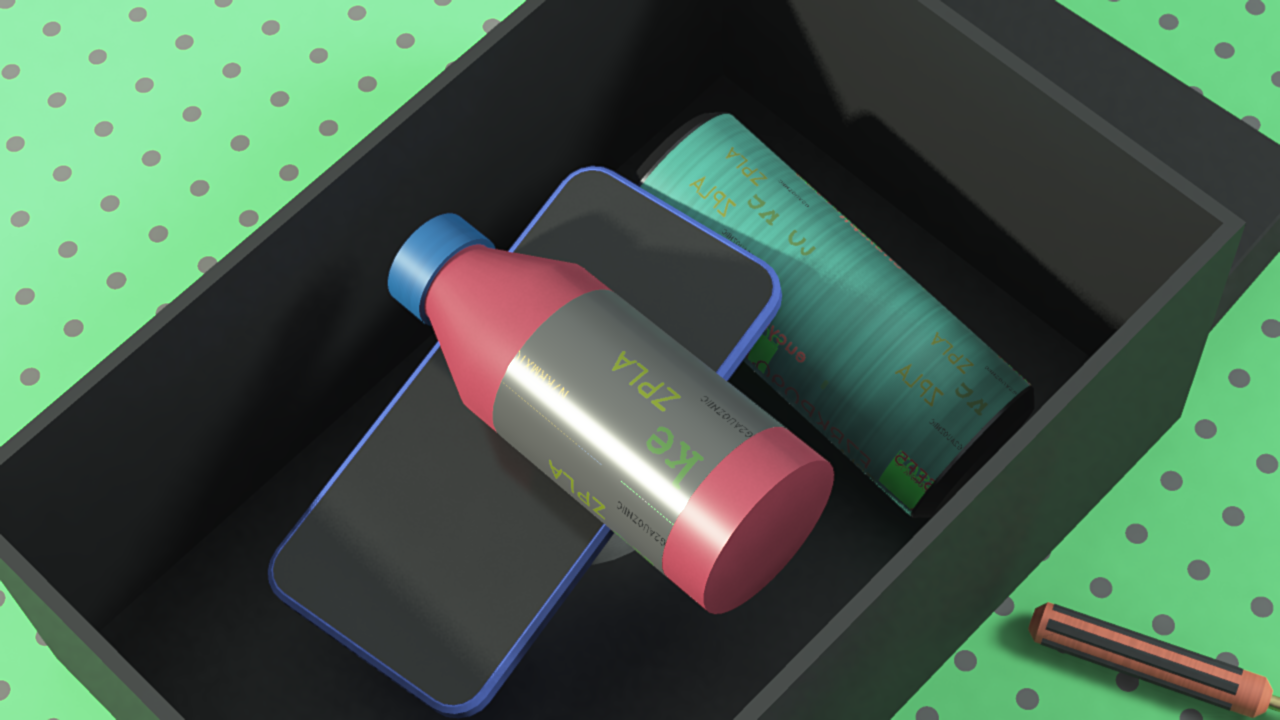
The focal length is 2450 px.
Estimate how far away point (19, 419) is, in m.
0.797
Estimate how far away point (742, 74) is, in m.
0.832
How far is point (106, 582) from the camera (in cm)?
74.1
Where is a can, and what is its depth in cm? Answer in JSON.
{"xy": [847, 322], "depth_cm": 71.8}
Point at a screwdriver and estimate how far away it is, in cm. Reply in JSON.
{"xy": [1152, 660], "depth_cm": 72.6}
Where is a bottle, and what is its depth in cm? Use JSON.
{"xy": [616, 412], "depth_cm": 64.5}
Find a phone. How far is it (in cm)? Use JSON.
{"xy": [468, 510], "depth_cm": 69.7}
